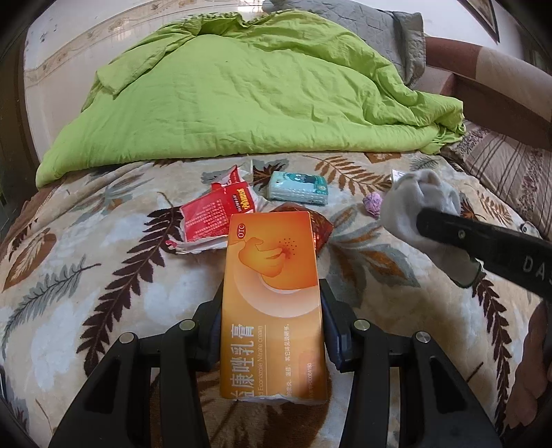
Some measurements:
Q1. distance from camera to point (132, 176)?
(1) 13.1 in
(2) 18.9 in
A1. 1

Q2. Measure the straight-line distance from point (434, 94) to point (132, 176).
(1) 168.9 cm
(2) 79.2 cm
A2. 2

